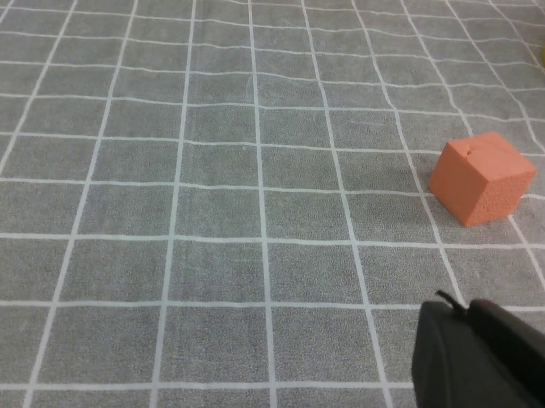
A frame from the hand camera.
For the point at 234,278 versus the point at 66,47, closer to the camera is the point at 234,278.
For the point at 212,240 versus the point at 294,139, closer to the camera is the point at 212,240.
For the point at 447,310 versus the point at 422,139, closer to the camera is the point at 447,310.
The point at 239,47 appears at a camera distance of 41 cm.
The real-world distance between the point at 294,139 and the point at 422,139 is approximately 9 cm.
